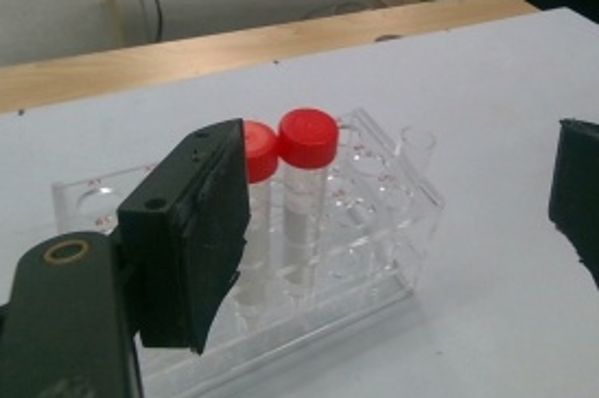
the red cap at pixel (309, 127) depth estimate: 16.2 cm
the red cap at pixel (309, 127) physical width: 1.9 cm
